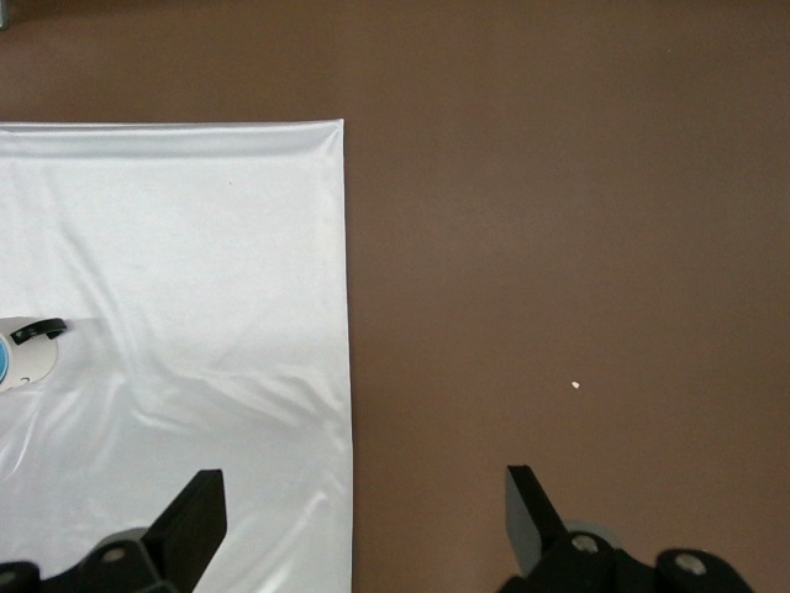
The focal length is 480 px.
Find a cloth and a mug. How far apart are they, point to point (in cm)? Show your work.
Cloth: pixel (185, 272), depth ≈ 62.3 cm
Mug: pixel (31, 356), depth ≈ 57.4 cm
Gap across the image ≈ 19.7 cm
Depth gap = 62.3 - 57.4 = 4.9 cm
Distance = sqrt(gap across the image^2 + depth gap^2) = sqrt(19.7^2 + 4.9^2) = 20.3 cm
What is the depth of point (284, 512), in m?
0.644
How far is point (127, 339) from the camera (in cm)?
62.5
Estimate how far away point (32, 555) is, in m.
0.641
